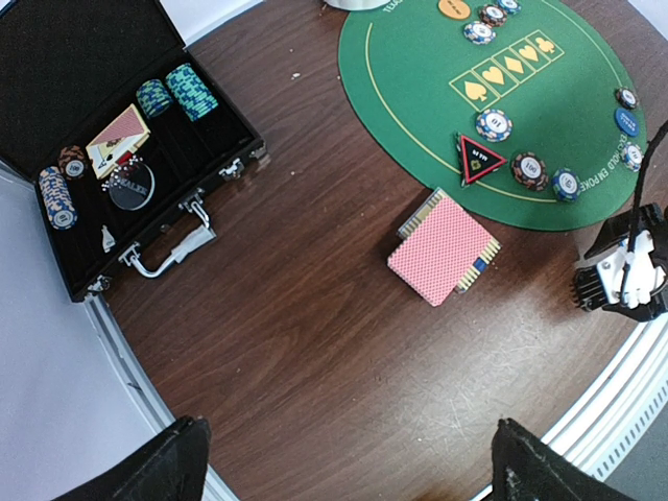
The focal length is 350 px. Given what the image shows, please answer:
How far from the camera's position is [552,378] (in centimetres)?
33.1

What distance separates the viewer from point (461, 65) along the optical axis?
0.399 m

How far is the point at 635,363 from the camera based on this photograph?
326 millimetres

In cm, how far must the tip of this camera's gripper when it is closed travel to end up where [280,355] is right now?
26.6

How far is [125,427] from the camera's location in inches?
12.76

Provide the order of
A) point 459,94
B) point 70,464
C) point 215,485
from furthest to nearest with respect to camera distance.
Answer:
point 459,94 > point 215,485 > point 70,464

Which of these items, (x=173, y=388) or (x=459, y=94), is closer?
(x=173, y=388)

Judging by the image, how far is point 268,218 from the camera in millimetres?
373

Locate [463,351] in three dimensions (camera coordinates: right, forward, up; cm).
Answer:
(12.5, 34.2, -9.3)

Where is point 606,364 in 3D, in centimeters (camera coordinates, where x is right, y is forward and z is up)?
(31.8, 32.9, -12.5)

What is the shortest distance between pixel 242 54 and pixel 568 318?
0.535 metres

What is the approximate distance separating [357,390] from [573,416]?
0.259 m

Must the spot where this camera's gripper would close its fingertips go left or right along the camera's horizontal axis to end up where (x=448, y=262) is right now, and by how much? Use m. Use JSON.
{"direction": "right", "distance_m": 0.098}

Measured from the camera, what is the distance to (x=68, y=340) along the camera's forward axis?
1.071ft

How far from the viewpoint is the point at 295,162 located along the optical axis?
0.383 meters

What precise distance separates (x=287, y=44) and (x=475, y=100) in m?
0.262

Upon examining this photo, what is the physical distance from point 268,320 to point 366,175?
188 millimetres

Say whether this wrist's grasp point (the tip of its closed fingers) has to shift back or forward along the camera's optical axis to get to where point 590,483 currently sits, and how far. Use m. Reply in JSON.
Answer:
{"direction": "back", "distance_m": 0.040}

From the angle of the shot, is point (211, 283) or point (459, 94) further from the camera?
point (459, 94)

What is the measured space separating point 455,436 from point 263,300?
0.250 meters

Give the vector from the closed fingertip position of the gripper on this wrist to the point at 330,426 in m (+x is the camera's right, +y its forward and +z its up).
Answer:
(-0.014, 0.240, -0.116)

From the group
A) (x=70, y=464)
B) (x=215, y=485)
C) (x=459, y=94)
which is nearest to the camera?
(x=70, y=464)

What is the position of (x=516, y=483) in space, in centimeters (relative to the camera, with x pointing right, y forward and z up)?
(4.8, 7.7, -6.2)

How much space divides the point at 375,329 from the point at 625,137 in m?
0.457

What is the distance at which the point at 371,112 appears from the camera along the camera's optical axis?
0.389 m

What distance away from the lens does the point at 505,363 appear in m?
0.337
